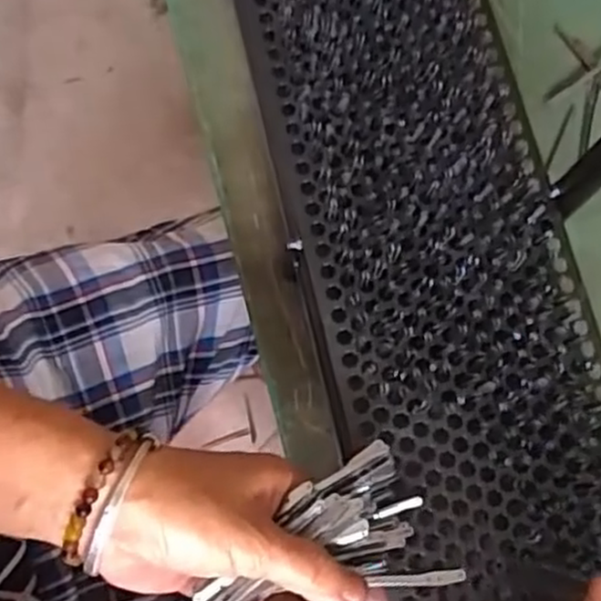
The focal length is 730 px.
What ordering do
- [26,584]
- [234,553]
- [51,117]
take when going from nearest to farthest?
[234,553] → [26,584] → [51,117]

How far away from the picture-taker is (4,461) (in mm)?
291

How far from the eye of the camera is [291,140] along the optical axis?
1.297 ft

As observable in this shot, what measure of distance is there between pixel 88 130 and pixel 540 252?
0.933 metres

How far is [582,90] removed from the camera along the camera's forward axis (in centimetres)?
49.3

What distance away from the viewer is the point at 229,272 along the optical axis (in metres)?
0.519

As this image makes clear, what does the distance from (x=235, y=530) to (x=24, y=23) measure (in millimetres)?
1195

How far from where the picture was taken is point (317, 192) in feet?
1.272

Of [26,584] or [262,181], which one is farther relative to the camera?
[262,181]

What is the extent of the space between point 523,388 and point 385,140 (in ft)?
0.489

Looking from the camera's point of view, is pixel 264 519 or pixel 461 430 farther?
pixel 461 430

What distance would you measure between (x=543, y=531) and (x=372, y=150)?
0.692 ft

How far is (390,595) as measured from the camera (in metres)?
0.333

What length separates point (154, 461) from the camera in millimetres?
297

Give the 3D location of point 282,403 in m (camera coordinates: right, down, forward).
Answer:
(-0.010, 0.061, 0.434)

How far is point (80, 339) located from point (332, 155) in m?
0.207

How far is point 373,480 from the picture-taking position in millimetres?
334

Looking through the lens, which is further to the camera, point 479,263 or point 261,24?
point 261,24

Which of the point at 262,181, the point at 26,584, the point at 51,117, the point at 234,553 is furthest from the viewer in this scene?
the point at 51,117

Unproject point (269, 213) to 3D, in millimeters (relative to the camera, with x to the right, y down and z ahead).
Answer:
(-19, -54, 462)

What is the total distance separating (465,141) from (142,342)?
243mm

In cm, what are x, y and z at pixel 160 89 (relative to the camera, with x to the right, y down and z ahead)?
(-21.5, -32.7, 115.1)

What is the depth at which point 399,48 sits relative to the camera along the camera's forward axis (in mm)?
404
